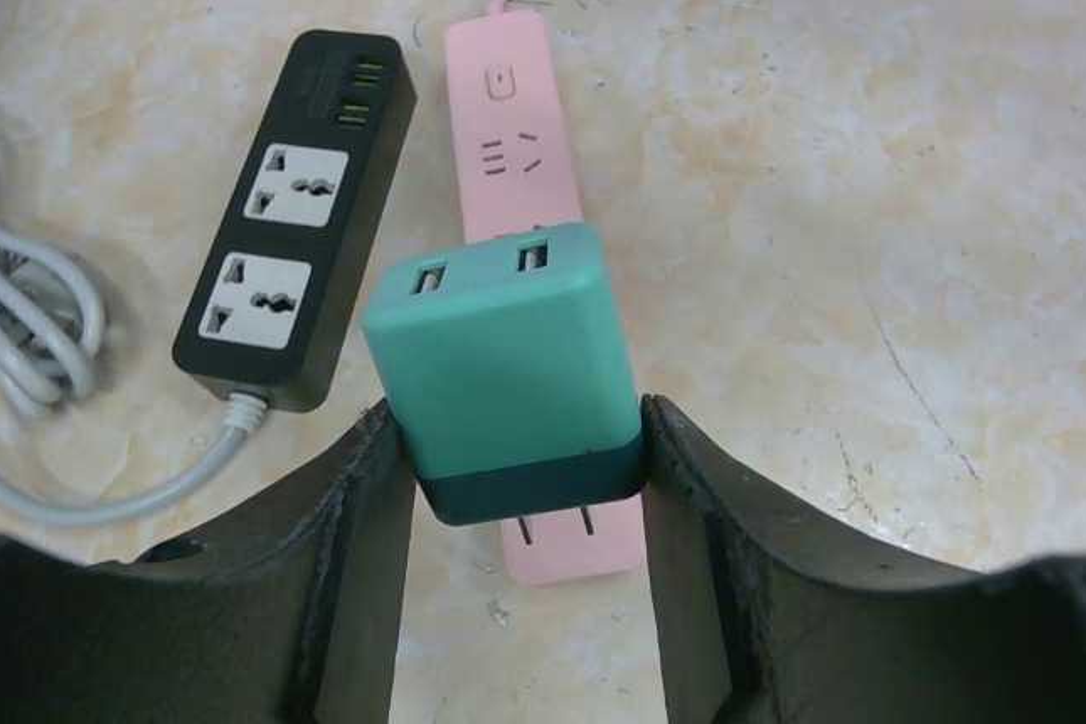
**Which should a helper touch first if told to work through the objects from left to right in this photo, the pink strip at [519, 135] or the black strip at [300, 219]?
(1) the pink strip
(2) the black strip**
(2)

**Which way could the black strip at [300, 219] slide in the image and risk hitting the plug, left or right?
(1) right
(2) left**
(1)

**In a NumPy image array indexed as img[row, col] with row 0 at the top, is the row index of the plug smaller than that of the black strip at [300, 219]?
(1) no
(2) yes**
(1)

